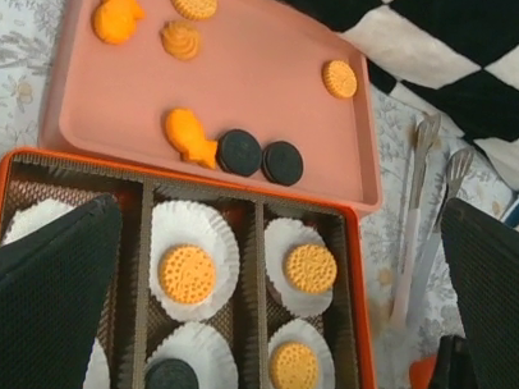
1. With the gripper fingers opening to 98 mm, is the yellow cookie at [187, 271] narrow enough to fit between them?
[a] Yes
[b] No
a
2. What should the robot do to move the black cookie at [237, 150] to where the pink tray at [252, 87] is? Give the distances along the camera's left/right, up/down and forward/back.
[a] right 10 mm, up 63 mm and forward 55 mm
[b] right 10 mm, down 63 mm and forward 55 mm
a
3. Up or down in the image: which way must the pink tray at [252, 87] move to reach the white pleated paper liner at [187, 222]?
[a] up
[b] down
b
